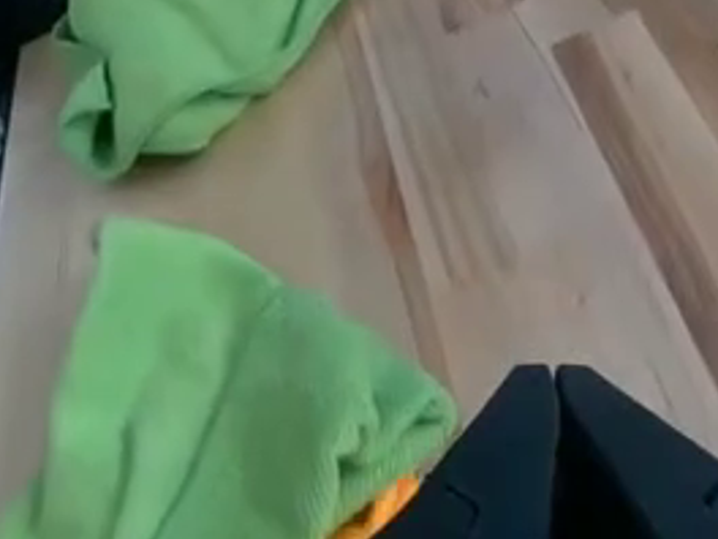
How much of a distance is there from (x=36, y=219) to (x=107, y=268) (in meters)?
0.159

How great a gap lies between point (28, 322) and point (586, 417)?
414 millimetres

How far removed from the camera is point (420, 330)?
0.354 meters

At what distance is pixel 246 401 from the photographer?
31.6 centimetres

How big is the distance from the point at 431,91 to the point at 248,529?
234 mm

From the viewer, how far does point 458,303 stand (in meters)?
0.352

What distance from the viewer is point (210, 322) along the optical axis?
360 millimetres

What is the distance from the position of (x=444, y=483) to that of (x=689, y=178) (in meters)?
0.297

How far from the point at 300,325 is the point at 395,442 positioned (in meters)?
0.056

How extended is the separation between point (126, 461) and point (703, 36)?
0.294m

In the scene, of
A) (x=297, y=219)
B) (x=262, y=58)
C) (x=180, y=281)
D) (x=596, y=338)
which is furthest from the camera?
(x=262, y=58)

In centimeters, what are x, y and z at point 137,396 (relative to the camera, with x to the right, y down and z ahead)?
(-8.1, 4.7, 34.6)

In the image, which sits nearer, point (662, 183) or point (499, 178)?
point (662, 183)

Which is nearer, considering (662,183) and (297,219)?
(662,183)

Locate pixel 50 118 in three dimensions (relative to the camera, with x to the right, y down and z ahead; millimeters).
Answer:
(-184, -92, 562)

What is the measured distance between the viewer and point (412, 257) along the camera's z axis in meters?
0.376

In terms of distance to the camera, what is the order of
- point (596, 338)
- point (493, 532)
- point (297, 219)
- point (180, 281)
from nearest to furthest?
point (493, 532) → point (596, 338) → point (180, 281) → point (297, 219)

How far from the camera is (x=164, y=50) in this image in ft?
1.545

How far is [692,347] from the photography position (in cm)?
29.8

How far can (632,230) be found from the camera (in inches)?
13.22

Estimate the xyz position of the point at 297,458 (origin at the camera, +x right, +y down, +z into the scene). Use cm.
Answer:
(-1.8, 5.9, 28.2)

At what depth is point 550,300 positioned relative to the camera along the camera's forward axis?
1.095ft
